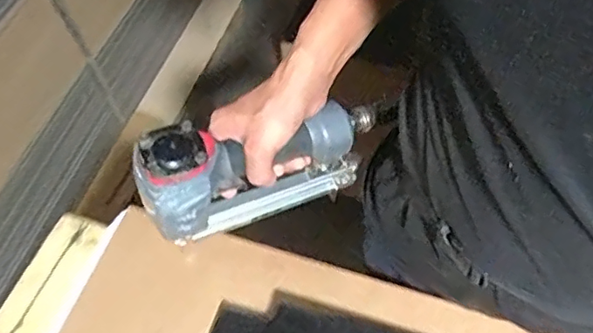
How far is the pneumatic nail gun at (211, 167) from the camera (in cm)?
54.0
